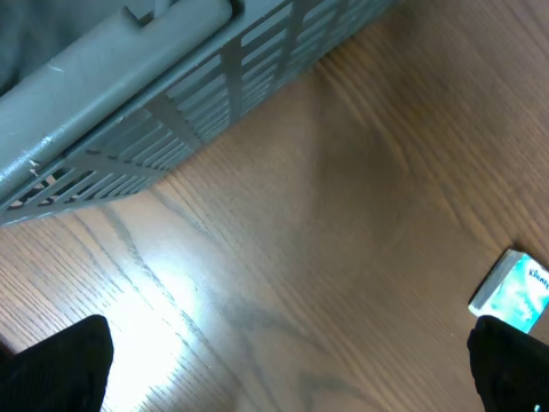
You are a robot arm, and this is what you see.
How far does the arm still need to advance before the fingertips are even with the small Kleenex pack, in cm? Leave out the unit.
Answer:
20.8
To get my fingers lined up with the small Kleenex pack, which way and how far do I move sideways, in cm? Leave out the unit. Count left as positive.
Answer:
-21.9
